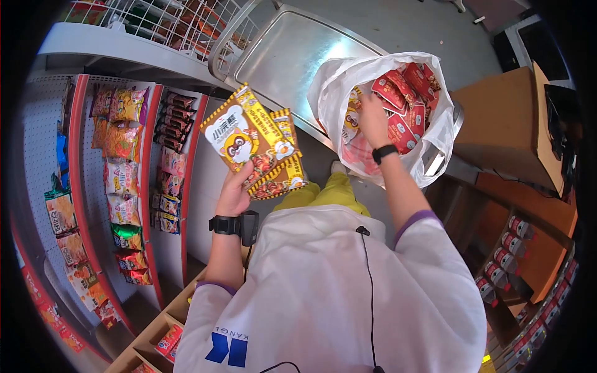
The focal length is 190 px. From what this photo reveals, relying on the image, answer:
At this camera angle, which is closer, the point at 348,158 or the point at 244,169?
the point at 244,169

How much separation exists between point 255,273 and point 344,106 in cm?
37.1

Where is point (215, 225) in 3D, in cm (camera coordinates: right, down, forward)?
(-16.3, 8.3, 33.8)

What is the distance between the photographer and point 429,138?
1.242 ft

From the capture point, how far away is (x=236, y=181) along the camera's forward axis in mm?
328

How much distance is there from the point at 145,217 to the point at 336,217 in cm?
74.8

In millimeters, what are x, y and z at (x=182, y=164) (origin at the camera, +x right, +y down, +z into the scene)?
(-570, -88, 804)

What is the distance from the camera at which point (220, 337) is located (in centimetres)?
15.0

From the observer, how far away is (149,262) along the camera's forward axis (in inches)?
26.24

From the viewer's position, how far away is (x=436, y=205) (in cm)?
101.2

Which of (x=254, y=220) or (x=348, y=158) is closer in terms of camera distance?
(x=254, y=220)

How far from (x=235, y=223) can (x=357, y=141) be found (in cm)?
42.0

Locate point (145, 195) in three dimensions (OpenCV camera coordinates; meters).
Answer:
(-0.614, 0.051, 0.576)

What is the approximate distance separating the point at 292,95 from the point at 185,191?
0.859m

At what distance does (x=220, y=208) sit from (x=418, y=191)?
1.253ft

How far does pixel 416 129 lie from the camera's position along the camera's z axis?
47.5 cm

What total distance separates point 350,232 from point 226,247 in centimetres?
23.3

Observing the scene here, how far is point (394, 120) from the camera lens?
1.636ft

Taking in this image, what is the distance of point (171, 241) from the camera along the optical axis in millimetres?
916

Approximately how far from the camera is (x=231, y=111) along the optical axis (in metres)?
0.314
